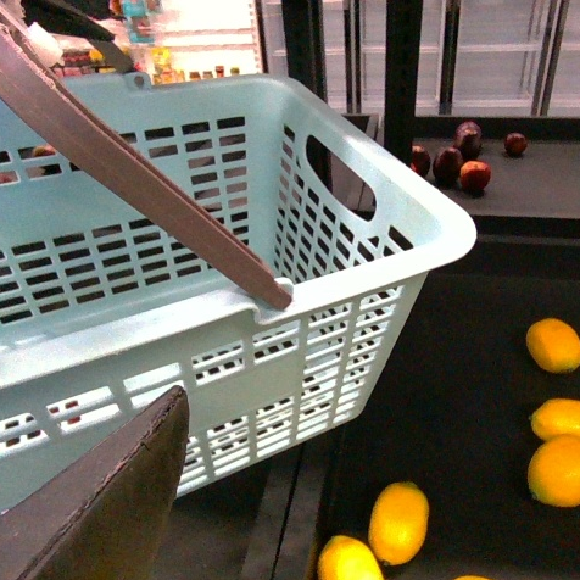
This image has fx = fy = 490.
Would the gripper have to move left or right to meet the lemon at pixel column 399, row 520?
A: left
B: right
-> B
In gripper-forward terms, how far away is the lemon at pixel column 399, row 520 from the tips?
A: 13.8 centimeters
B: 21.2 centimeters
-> B
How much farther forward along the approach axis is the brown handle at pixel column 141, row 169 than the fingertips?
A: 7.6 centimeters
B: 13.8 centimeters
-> A
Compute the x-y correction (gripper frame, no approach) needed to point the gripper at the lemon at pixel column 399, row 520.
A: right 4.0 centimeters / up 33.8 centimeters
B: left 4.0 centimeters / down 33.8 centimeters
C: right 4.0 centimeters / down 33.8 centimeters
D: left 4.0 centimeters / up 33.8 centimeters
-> C
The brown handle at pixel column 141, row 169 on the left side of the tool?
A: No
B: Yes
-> B
